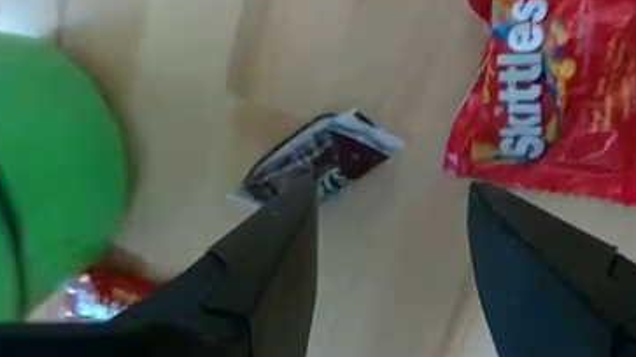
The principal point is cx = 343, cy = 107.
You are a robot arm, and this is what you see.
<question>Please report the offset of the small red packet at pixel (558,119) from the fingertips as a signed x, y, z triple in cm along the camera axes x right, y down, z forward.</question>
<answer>(5.9, -1.5, 7.3)</answer>
